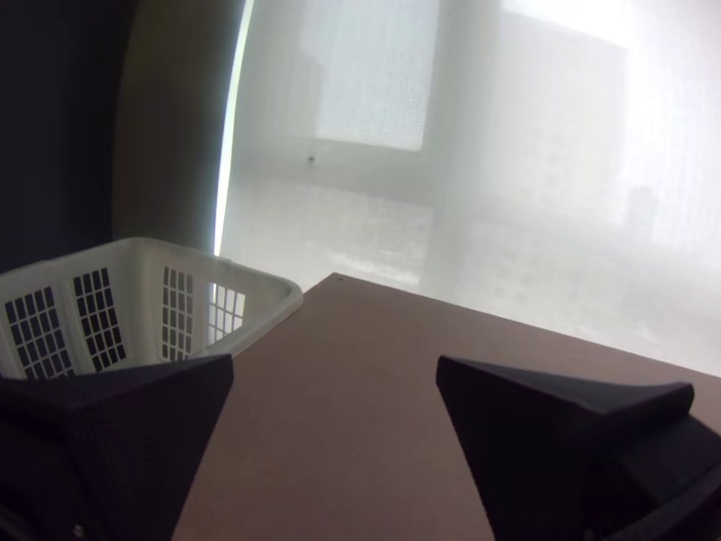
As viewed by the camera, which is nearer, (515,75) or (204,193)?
(515,75)

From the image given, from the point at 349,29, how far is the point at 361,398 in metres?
0.697

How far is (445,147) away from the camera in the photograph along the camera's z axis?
2.018 ft

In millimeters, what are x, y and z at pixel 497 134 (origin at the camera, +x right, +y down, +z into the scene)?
(261, -255, 582)

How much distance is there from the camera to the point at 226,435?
21.5cm

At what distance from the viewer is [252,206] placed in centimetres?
77.0

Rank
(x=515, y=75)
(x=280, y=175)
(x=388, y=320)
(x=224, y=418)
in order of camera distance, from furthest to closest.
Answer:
(x=280, y=175)
(x=515, y=75)
(x=388, y=320)
(x=224, y=418)

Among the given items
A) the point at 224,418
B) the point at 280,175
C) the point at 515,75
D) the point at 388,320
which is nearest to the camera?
the point at 224,418

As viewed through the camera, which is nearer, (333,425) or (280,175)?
(333,425)

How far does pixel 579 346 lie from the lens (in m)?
0.461

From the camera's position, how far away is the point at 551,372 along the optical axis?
0.370 meters

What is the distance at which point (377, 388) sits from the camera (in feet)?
1.007

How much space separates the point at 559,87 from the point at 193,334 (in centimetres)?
82.8

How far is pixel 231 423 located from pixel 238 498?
0.069 meters

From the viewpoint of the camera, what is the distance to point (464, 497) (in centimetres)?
19.6

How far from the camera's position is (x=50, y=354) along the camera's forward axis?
38.8 centimetres

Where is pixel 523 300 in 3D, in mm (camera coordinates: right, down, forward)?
(327, 57, 638)

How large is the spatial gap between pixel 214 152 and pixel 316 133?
0.283 m

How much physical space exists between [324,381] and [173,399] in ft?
0.818

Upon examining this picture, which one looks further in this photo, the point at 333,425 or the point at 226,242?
the point at 226,242

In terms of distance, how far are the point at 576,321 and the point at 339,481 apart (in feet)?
2.024

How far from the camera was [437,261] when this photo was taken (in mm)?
674

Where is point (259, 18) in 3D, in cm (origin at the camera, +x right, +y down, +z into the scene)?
(-22.9, -61.3, 64.8)
